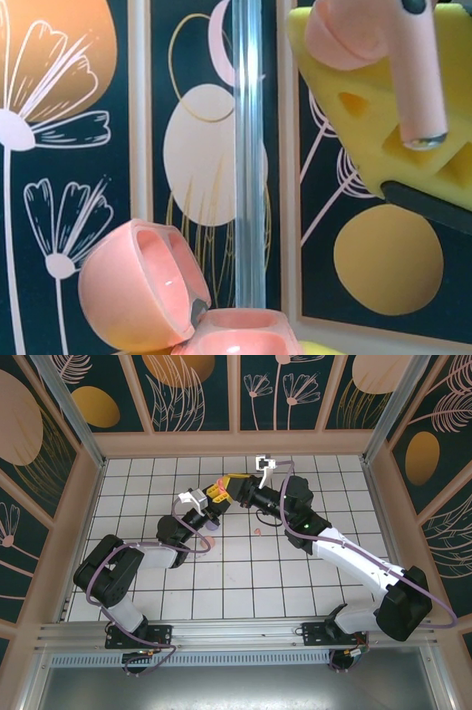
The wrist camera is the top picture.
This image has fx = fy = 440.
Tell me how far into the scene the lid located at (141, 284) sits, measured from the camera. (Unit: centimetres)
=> 7.4
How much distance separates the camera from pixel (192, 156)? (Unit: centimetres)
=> 74.6
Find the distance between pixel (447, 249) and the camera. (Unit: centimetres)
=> 65.3
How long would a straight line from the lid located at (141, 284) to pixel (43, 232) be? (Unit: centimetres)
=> 50.3
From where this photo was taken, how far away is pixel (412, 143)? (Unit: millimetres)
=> 63
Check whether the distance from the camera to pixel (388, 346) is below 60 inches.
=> yes
